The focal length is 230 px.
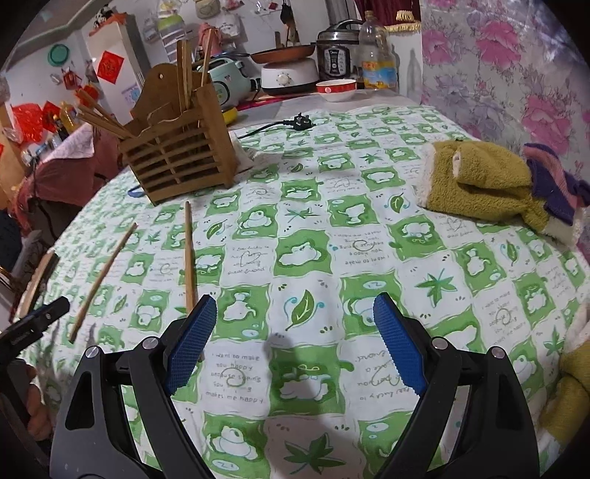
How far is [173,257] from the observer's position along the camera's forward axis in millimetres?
208

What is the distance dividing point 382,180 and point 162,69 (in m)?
0.326

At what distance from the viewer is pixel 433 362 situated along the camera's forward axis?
0.060 meters

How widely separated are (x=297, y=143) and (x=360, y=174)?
0.146 metres

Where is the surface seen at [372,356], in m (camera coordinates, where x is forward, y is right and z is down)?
(0.112, 0.044, 0.069)

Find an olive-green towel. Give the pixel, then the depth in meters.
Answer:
[479,184], 0.147 meters

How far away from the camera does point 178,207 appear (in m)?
0.278

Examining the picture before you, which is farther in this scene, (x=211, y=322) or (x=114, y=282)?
(x=114, y=282)

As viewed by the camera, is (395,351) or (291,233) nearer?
(395,351)

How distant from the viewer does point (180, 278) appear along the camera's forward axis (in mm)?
185

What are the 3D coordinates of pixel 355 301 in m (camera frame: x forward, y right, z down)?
(0.139, 0.039, 0.042)

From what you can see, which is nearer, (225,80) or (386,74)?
(386,74)

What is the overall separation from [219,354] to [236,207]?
0.520 ft

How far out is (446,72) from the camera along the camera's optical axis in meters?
0.353

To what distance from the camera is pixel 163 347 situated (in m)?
0.067

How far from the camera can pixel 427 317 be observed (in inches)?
4.69

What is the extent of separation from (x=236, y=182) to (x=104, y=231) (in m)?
0.260

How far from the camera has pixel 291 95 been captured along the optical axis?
71.1 centimetres
